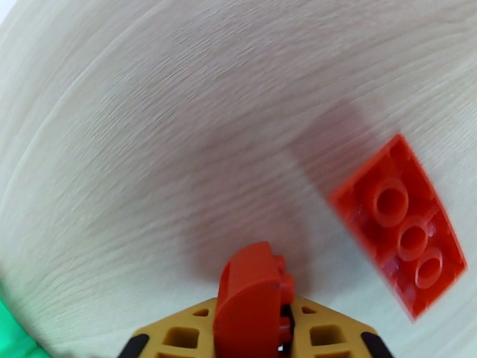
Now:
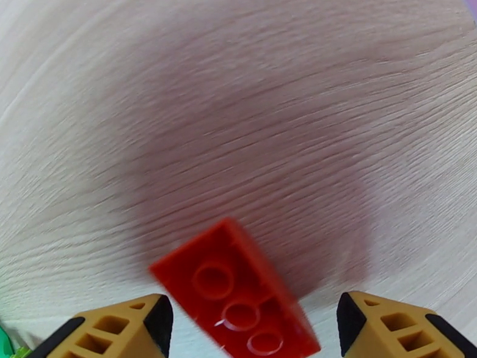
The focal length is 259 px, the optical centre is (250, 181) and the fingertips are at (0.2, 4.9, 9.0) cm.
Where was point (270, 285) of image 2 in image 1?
[436, 199]
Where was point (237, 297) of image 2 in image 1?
[410, 219]
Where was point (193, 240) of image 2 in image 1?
[375, 161]
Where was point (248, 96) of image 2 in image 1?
[370, 46]
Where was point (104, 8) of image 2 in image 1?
out of view
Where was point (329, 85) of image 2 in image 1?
[422, 40]
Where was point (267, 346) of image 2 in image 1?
[430, 273]
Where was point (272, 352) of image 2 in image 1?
[434, 279]
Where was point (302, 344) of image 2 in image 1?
[455, 263]
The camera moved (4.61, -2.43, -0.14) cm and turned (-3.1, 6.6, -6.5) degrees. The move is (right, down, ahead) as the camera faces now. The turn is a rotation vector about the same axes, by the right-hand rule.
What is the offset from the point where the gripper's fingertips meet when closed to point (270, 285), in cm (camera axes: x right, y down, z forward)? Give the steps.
In image 1: (436, 199)
Lens distortion: too large to triangulate
Estimated depth ≈ 7.7 cm
Right of the camera ≈ 0.6 cm
Down from the camera ≈ 3.3 cm
Offset = (right, down, depth) - fingertips = (0.6, 3.3, 7.7) - (0.2, 4.9, 9.0) = (0.4, -1.6, -1.3) cm
Would closing now pinch that exact spot? no
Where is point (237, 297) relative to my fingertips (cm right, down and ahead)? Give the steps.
In image 1: (410, 219)
Lens distortion: too large to triangulate
Estimated depth ≈ 7.8 cm
Right of the camera ≈ -0.4 cm
Down from the camera ≈ 3.8 cm
Offset = (right, down, depth) - fingertips = (-0.4, 3.8, 7.8) - (0.2, 4.9, 9.0) = (-0.6, -1.1, -1.2) cm
Would closing now pinch that exact spot? maybe
